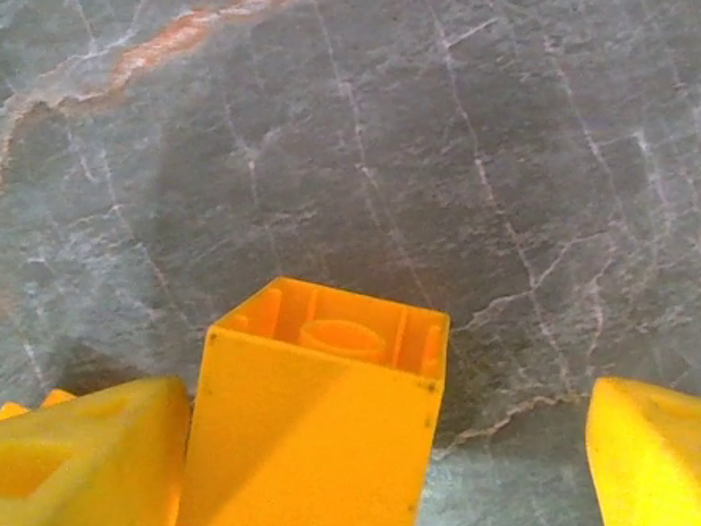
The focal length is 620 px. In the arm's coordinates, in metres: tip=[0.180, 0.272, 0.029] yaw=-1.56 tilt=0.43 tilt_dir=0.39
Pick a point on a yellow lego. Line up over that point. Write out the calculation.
Yellow lego: pixel (323, 379)
Where the gripper would land: (390, 408)
Offset right in the image ≈ -0.006 m
Offset up in the image ≈ 0.009 m
Image right, in the arm's axes = (cos(yaw), sin(yaw)) = (cos(-1.56), sin(-1.56)) = (0.011, -1.000)
Image up, in the arm's axes = (-sin(yaw), cos(yaw)) = (1.000, 0.011)
Move = offset right * image right + offset up * image up = -0.006 * (0.011, -1.000) + 0.009 * (1.000, 0.011) = (0.009, 0.006) m
Target = tip + move = (0.180, 0.272) + (0.009, 0.006) = (0.189, 0.278) m
Distance to move = sqrt(0.009^2 + 0.006^2) = 0.011 m
Lined up before the move (within 0.02 m)? 0.011 < 0.02, so yes
